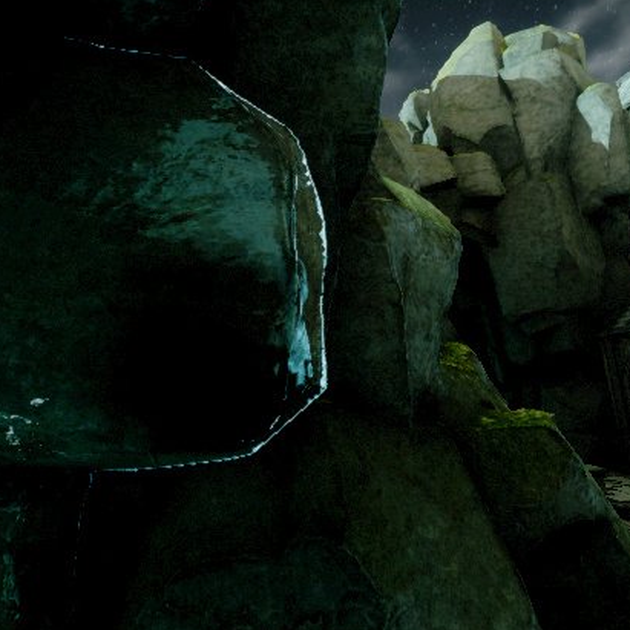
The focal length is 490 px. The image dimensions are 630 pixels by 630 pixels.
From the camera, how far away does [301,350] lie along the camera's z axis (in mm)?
3485

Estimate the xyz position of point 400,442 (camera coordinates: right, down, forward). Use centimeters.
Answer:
(91, 136, 578)

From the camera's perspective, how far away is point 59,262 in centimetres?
310

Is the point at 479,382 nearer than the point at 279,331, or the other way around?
the point at 279,331

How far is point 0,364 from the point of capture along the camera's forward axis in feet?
10.2

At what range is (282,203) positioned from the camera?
11.5 feet

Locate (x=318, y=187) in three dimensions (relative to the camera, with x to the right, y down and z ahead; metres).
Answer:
(0.02, -1.35, 5.03)

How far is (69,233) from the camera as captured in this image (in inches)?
123

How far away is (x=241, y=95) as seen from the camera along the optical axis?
14.6 ft

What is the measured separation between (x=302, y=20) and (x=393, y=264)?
9.68 ft

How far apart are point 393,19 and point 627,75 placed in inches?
1529

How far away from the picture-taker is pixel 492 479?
6.68m

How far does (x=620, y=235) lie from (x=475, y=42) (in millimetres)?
13727

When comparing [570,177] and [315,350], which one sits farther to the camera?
[570,177]

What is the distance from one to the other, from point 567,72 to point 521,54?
3.13 m

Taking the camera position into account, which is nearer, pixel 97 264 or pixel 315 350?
pixel 97 264

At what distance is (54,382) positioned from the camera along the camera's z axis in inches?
123

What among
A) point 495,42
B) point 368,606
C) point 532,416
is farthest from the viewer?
point 495,42

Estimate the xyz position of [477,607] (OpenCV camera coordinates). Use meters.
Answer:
(1.48, 2.70, 5.20)

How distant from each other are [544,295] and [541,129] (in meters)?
7.96

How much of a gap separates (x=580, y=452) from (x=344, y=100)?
23122 millimetres

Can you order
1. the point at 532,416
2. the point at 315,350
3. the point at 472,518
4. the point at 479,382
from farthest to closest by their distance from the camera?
the point at 479,382, the point at 532,416, the point at 472,518, the point at 315,350

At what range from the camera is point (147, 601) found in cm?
476
